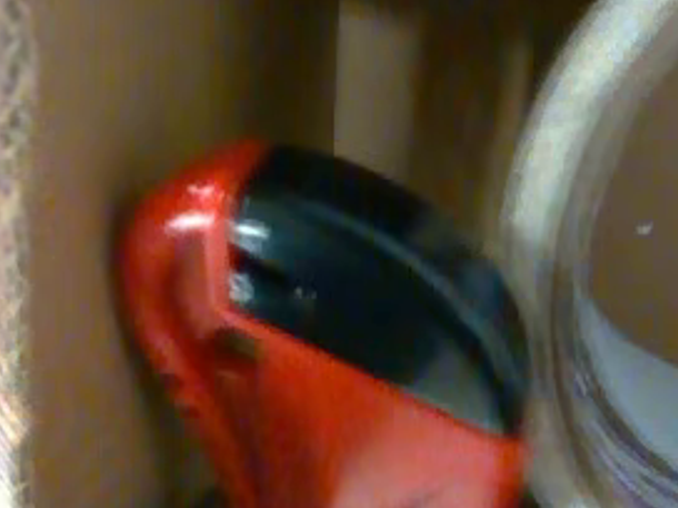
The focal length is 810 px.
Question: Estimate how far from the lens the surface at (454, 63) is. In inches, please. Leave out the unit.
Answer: 5.6

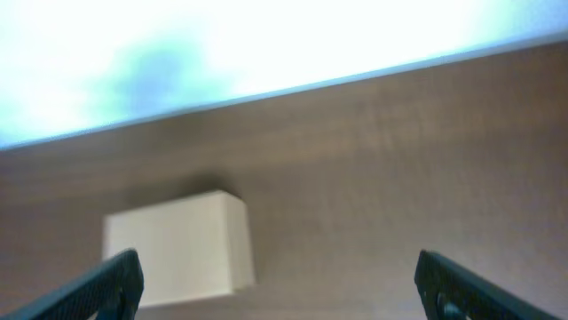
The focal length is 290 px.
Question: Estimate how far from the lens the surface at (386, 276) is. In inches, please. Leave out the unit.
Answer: 16.6

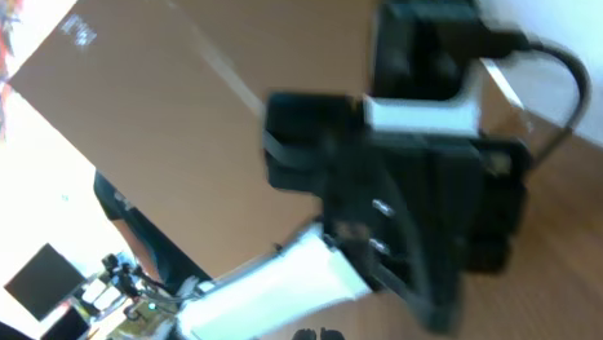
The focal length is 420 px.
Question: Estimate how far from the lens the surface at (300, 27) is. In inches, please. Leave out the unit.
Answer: 34.5

